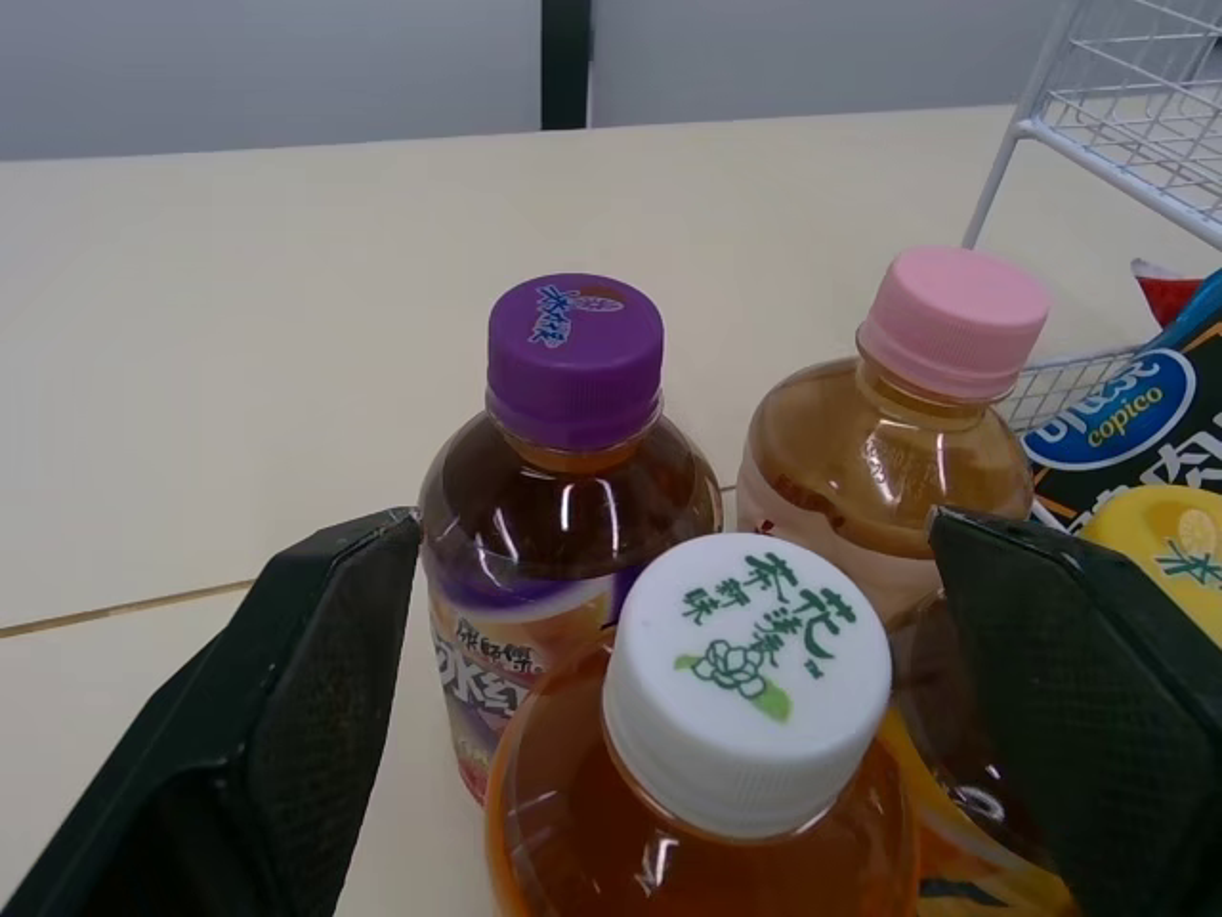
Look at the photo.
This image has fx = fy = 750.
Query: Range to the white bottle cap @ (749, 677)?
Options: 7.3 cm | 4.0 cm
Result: 7.3 cm
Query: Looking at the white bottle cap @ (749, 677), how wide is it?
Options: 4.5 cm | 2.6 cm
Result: 2.6 cm
